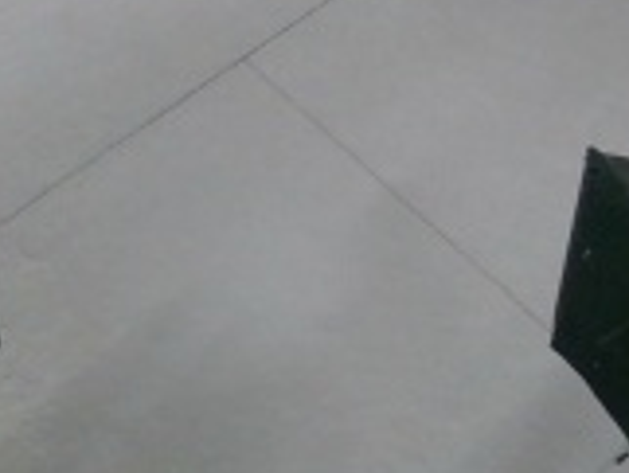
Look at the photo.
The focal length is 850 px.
<question>Does the spot at pixel (x=216, y=158) lie beyond 11 cm of the camera?</question>
<answer>Yes.</answer>
<question>Depth reading at the spot at pixel (x=291, y=134)? (Unit: centimetres) Leave out the unit.</question>
<answer>15.3</answer>
<question>Check whether the distance from the camera to the spot at pixel (x=525, y=80) is below 30 cm.</question>
<answer>Yes.</answer>
